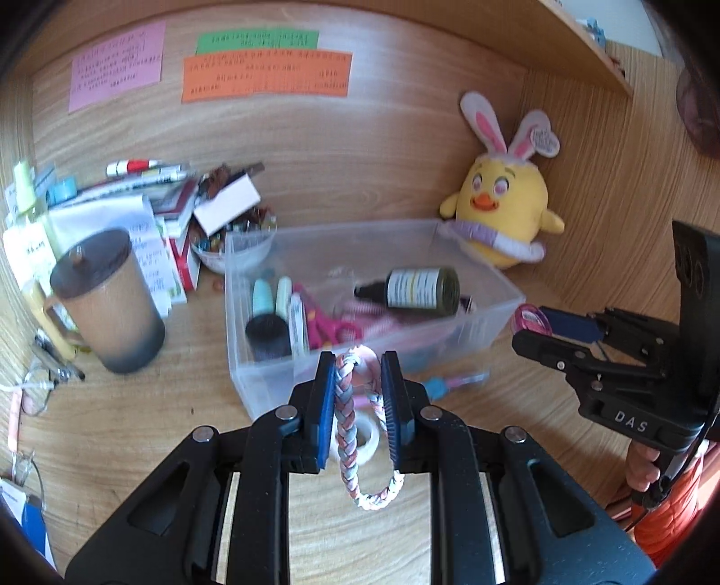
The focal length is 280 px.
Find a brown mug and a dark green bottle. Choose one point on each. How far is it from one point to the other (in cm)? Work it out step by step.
Brown mug: at (123, 330), depth ≈ 16.8 cm
Dark green bottle: at (418, 289), depth ≈ 20.4 cm
Gap across the image ≈ 24.5 cm
Depth gap = 20.4 - 16.8 = 3.6 cm
Straight-line distance = √(gap across the image² + depth gap²) = √(24.5² + 3.6²) = 24.8 cm
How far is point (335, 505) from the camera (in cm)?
15.0
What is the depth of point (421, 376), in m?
0.24
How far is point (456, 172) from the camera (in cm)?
42.6
